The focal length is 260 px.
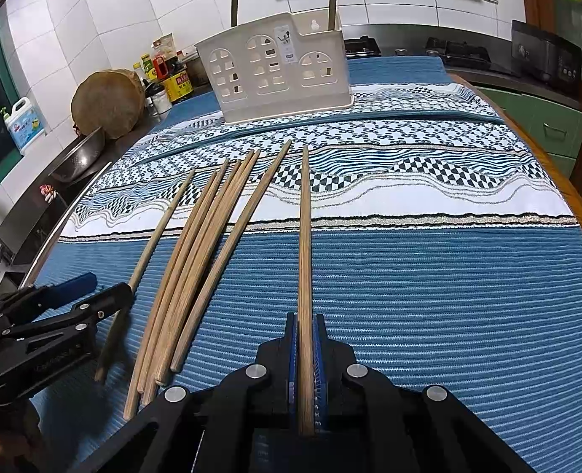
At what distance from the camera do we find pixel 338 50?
25.3 centimetres

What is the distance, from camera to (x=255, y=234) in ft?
0.611

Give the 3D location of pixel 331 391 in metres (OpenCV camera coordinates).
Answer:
(0.012, 0.048, 0.070)

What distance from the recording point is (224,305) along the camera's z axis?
0.152 m

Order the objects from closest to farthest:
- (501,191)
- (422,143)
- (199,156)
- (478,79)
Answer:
1. (501,191)
2. (422,143)
3. (199,156)
4. (478,79)

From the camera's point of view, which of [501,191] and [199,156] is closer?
[501,191]

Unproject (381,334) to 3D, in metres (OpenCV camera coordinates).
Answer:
(0.045, 0.048, 0.116)

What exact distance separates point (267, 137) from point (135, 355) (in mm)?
254

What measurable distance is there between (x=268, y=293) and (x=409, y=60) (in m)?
0.549

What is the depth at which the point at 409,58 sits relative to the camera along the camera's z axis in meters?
0.415

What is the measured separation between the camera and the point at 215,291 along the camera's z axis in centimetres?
16.1

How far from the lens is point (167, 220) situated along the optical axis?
0.233 meters

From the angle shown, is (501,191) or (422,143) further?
(422,143)

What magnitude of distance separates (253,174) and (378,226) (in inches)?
5.26

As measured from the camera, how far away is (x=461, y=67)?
1.797 ft

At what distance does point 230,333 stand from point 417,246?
12.2 centimetres

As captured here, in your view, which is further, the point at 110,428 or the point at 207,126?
the point at 207,126

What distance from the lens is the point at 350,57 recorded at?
0.714 m

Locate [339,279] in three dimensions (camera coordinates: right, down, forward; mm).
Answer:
(28, 24, 144)

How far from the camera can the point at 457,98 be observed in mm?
278

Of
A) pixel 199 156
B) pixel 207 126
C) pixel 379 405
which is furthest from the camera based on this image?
pixel 207 126

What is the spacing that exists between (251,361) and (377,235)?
0.106m

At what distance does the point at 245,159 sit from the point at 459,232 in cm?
20.7
